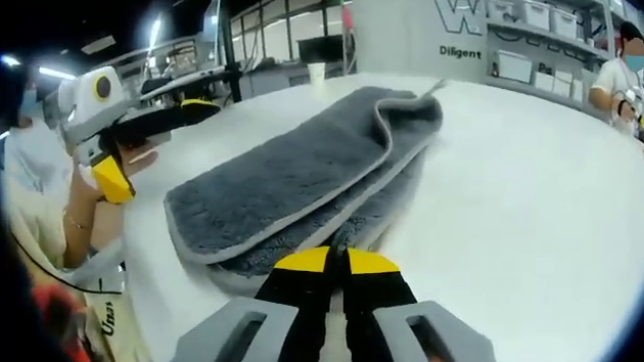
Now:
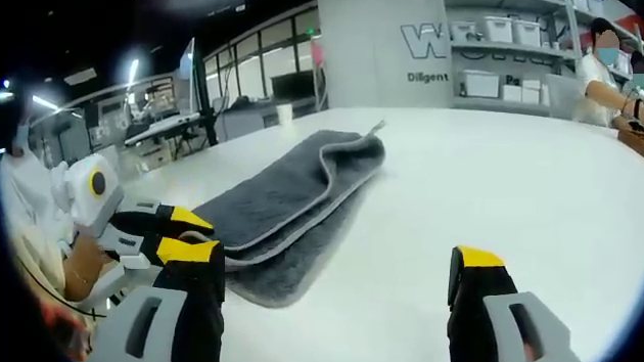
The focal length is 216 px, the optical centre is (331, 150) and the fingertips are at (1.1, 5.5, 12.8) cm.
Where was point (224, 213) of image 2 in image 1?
[254, 174]
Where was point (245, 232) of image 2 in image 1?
[284, 202]
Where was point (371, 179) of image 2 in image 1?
[429, 145]
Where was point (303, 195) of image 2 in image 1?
[356, 157]
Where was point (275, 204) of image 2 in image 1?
[323, 165]
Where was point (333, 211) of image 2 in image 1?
[393, 178]
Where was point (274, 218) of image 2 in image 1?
[321, 184]
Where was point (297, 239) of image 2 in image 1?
[353, 213]
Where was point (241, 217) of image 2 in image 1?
[277, 181]
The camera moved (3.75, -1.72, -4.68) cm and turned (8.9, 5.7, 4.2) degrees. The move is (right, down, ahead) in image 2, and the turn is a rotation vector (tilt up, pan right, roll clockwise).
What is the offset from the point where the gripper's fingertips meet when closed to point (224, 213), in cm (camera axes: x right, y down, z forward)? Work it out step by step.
Same point in image 1: (254, 174)
Lens distortion: too large to triangulate
Depth ≈ 23.3 cm
Right of the camera ≈ -13.1 cm
Down from the camera ≈ 7.7 cm
From the fingertips = (right, down, depth) − fingertips = (-13.1, 7.7, 23.3) − (1.1, 5.5, 12.8) = (-14.2, 2.2, 10.5) cm
Between the fingers? no
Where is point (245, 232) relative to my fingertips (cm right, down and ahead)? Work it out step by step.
Same point in image 1: (284, 202)
Lens distortion: too large to triangulate
Depth ≈ 19.7 cm
Right of the camera ≈ -8.7 cm
Down from the camera ≈ 8.4 cm
From the fingertips = (right, down, depth) − fingertips = (-8.7, 8.4, 19.7) − (1.1, 5.5, 12.8) = (-9.8, 2.9, 6.9) cm
Between the fingers? no
